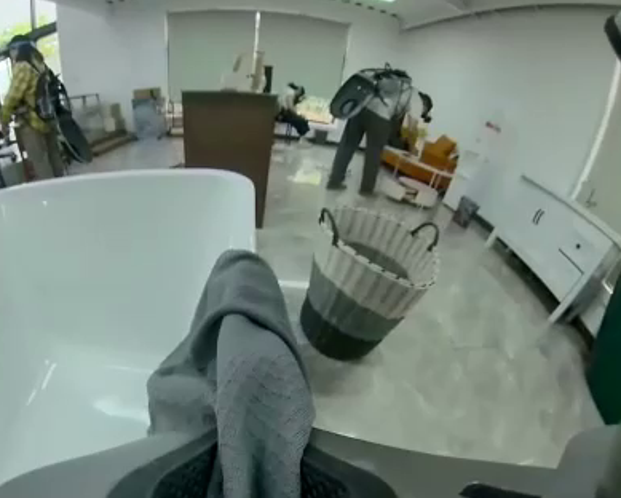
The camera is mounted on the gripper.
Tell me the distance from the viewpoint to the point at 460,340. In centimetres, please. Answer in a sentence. The camera sees the point at 460,340 at a depth of 108.2 cm.
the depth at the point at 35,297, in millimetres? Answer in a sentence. The point at 35,297 lies at roughly 360 mm from the camera.
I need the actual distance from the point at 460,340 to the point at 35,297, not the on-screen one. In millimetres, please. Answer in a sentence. The Euclidean distance from the point at 460,340 to the point at 35,297 measures 1636 mm.
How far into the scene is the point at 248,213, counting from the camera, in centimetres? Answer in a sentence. The point at 248,213 appears at a camera distance of 33.7 cm.
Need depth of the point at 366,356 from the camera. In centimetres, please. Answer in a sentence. In this image, the depth of the point at 366,356 is roughly 87.3 cm.
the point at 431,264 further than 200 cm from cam no
